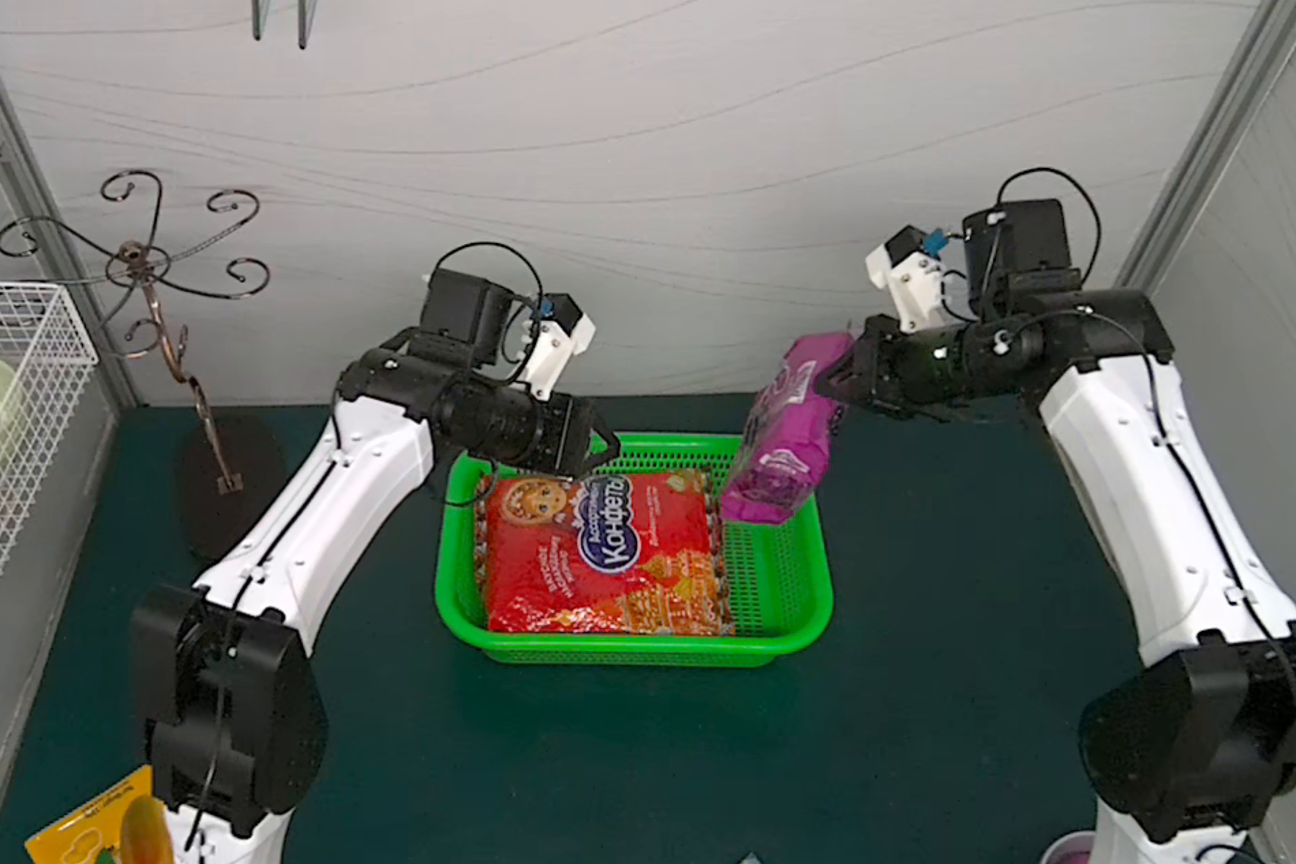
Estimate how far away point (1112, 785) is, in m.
0.560
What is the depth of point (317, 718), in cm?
57.0
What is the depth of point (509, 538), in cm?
99.0
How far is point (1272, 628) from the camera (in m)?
0.505
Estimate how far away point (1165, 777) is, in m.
0.520
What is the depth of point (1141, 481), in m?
0.549
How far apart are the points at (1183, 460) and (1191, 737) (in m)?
0.152
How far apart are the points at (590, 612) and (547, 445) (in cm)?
20.6
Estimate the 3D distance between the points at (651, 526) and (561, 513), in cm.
9.1
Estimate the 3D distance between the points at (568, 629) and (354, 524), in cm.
37.6
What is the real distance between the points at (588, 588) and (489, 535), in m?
0.128
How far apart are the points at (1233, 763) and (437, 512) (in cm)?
69.2
